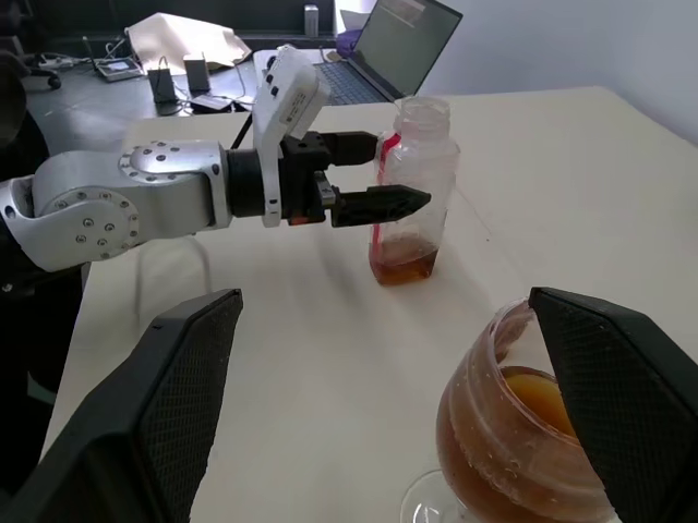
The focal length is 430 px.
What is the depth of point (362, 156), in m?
0.351
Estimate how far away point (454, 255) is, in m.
0.413
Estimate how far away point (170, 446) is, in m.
0.065
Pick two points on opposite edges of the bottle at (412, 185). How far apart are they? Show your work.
True size ≈ 15.7 cm
Opposite edges: (395, 284), (428, 98)
Size in the image = √((428 - 395)² + (284 - 98)²) = 189 px
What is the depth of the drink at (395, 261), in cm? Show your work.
True size ≈ 5.8 cm
Opposite edges: (371, 267), (437, 253)
Size in the image = √((437 - 371)² + (267 - 253)²) = 67 px
Depth = focal length · true size / size in the image = 430 · 5.8 / 67 = 37.2 cm
